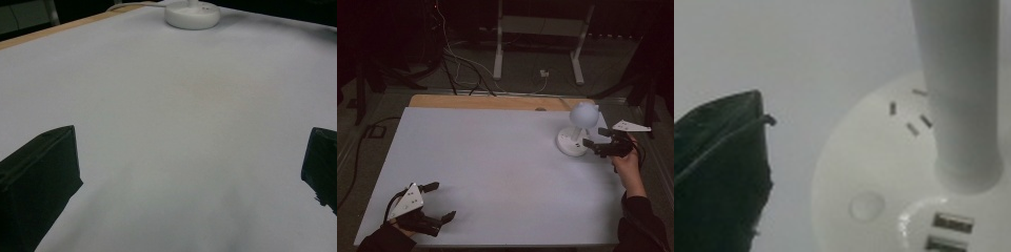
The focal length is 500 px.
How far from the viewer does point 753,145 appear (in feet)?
0.28

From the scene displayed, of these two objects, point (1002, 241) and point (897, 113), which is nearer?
point (1002, 241)

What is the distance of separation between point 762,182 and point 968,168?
0.294ft

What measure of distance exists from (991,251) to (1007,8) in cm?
17.0

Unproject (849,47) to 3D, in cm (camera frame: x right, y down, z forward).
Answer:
(0.5, -4.5, 28.1)

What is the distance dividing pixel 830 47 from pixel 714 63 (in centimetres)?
6.7

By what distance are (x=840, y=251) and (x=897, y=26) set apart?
0.511 feet

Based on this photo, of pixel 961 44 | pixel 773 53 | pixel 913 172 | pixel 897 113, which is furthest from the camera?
pixel 773 53

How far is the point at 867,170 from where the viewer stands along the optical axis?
186mm

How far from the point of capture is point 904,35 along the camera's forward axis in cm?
27.7

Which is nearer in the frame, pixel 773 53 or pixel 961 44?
pixel 961 44

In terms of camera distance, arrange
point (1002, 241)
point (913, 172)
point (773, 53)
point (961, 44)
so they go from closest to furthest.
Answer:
point (961, 44) < point (1002, 241) < point (913, 172) < point (773, 53)

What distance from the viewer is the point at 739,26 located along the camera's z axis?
31.6 cm

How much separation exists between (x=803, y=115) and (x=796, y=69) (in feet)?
0.12

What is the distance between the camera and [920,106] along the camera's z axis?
19.9cm

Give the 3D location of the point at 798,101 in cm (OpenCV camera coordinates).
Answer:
(-2.1, -1.3, 26.1)

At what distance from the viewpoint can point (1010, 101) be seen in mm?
190

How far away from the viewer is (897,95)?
20.7cm

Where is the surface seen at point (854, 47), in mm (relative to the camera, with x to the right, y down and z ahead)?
(7, -44, 280)

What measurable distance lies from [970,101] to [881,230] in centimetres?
5.5

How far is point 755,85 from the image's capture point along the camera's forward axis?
276 mm

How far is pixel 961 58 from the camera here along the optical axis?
0.418ft
